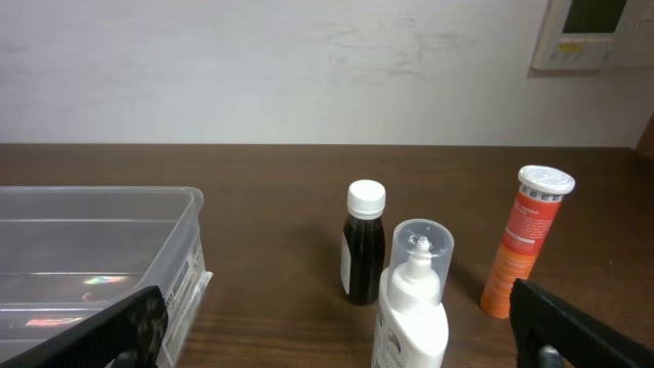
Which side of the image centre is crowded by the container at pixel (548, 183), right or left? right
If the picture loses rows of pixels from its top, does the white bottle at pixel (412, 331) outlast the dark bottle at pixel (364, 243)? yes
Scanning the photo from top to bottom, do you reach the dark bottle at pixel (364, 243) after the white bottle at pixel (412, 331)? no
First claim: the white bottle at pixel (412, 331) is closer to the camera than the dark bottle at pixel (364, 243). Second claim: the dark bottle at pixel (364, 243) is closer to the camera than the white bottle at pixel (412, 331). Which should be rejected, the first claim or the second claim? the second claim
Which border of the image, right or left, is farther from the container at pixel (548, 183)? left
